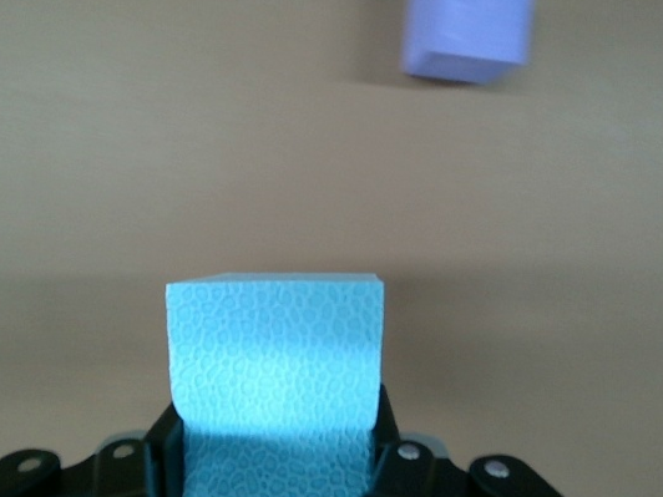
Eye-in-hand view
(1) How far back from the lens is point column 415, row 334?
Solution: About 0.371 m from the camera.
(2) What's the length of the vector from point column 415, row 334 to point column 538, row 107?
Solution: Close to 0.193 m.
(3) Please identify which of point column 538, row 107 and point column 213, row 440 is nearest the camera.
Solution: Point column 213, row 440 is nearer.
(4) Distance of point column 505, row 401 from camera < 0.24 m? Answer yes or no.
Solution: no
